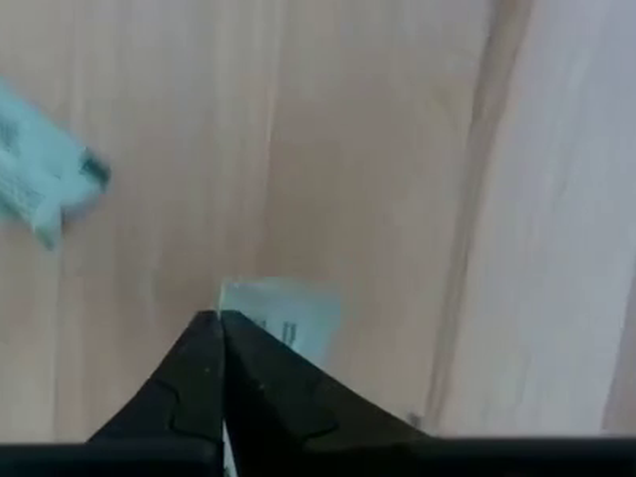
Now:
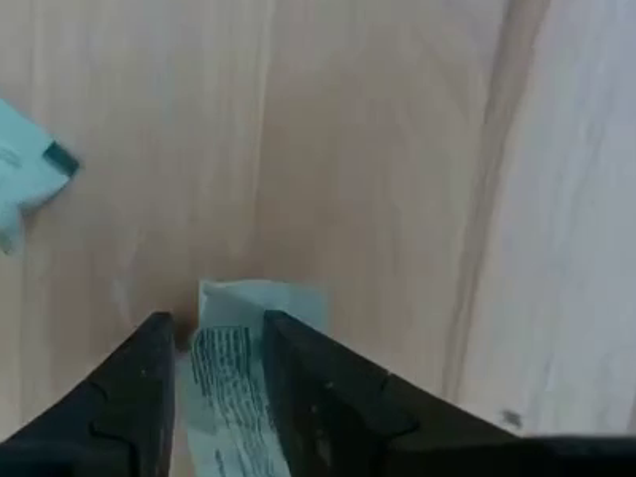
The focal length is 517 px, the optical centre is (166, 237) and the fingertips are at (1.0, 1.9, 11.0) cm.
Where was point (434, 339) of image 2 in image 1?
[426, 333]
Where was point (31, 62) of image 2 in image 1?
[70, 86]
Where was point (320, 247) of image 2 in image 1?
[323, 249]
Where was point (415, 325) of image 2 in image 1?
[408, 320]
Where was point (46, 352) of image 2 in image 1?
[79, 344]
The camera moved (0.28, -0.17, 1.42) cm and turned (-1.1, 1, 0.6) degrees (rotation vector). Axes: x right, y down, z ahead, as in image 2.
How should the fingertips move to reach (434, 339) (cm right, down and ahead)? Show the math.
Same point in image 1: (426, 333)
Lens distortion: small
With the camera's turn undone = (426, 333) rotated by (1.1, -1, -0.6) degrees = (415, 319)
Parallax in y = 319 - 339 = -20 px
Pixels from centre = 319 - 237 = 82 px
Depth = (focal length * move down - pixels from centre * move ahead) / parallax = (517 * (-0.17) - 82 * 1.42) / (-20) = (-87.89 - 116.44) / (-20) = -204.33 / (-20) = 10.2 cm
Right of the camera = (x - centre x) * depth / focal length = (434 - 166) * 10.2 / 517 = 5.3 cm
Down from the camera = (y - centre y) * depth / focal length = (339 - 237) * 10.2 / 517 = 2.0 cm
From the fingertips = (right, down, depth) - fingertips = (5.3, 2.0, 10.2) - (1.0, 1.9, 11.0) = (4.3, 0.1, -0.8) cm
Would the fingertips close on that exact spot? maybe
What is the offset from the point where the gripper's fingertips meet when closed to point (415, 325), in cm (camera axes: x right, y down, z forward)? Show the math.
Same point in image 1: (408, 320)
Lens distortion: small
With the camera's turn undone = (408, 320) rotated by (1.1, -1, -0.6) degrees = (397, 307)
Parallax in x = 397 - 415 = -18 px
Pixels from centre = 397 - 166 = 231 px
Depth = (focal length * move right - pixels from centre * move ahead) / parallax = (517 * 0.28 - 231 * 1.42) / (-18) = (144.76 - 328.02) / (-18) = -183.26 / (-18) = 10.2 cm
Right of the camera = (x - centre x) * depth / focal length = (415 - 166) * 10.2 / 517 = 4.9 cm
Down from the camera = (y - centre y) * depth / focal length = (325 - 237) * 10.2 / 517 = 1.7 cm
From the fingertips = (right, down, depth) - fingertips = (4.9, 1.7, 10.2) - (1.0, 1.9, 11.0) = (3.9, -0.2, -0.8) cm
Would the fingertips close on that exact spot? maybe
